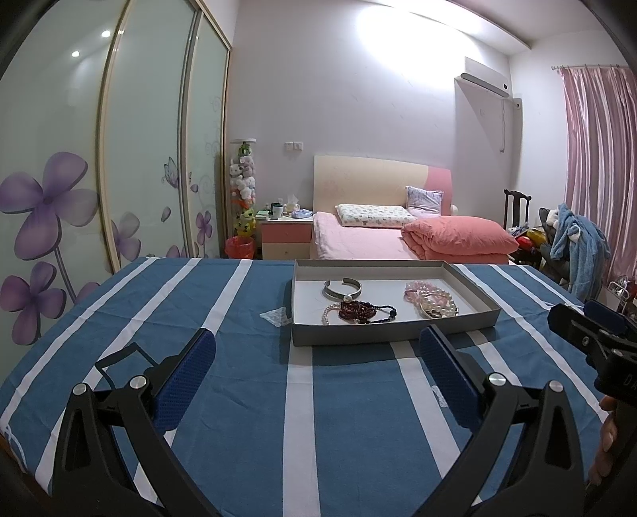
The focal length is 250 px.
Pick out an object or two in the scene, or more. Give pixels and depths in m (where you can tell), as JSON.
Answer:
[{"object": "white floor", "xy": [386, 284], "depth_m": 0.454}, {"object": "open silver metal cuff bangle", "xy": [342, 288]}]

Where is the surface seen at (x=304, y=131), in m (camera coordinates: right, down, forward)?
(-0.123, -1.203, 2.110)

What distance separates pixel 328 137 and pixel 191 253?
1.600 metres

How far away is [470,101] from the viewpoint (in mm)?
2009

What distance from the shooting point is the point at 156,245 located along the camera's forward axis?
1.145 meters

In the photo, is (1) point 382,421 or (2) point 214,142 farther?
(2) point 214,142

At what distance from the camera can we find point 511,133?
7.035ft

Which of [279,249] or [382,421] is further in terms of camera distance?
[279,249]

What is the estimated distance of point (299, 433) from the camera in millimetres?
178

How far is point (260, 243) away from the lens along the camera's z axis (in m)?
2.226

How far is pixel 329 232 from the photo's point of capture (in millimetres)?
1807

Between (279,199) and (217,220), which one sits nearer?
(217,220)

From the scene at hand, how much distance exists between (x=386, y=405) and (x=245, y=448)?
0.141 meters

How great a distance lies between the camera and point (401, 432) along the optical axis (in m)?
0.175

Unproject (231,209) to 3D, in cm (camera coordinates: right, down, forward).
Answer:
(-79.4, -44.6, 213.2)

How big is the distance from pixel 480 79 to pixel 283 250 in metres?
2.971

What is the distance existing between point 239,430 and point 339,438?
0.090 meters

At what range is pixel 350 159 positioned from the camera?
2.182 metres
